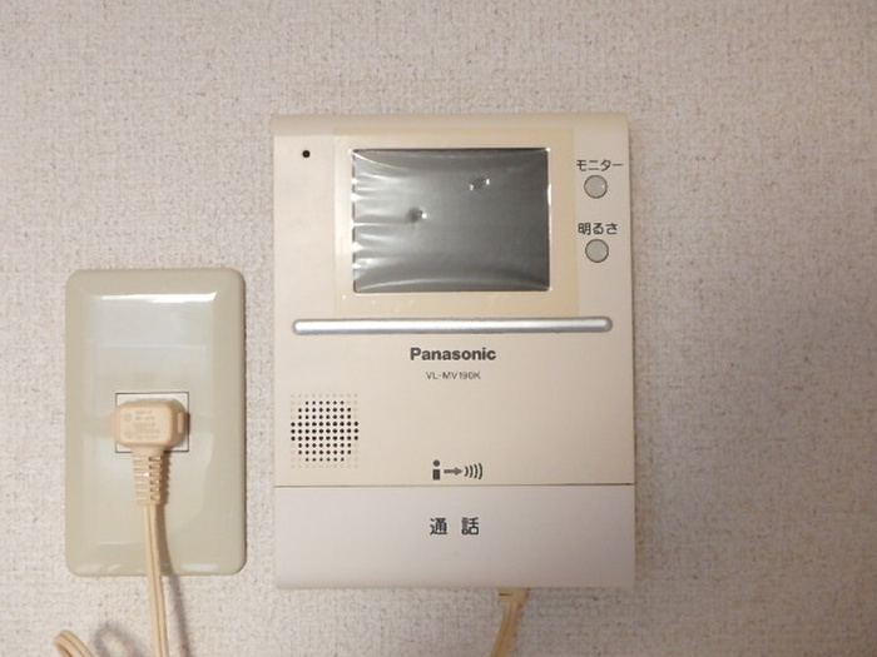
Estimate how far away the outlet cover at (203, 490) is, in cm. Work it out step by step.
Endpoints: (144, 270), (144, 575)
True size ≈ 11.8 cm
Size in pixels = 575 − 270 = 305 px
Focal length ≈ 1240 px
Distance from the camera = focal length × true size ÷ size in pixels = 1240 × 11.8 ÷ 305 = 48.0 cm
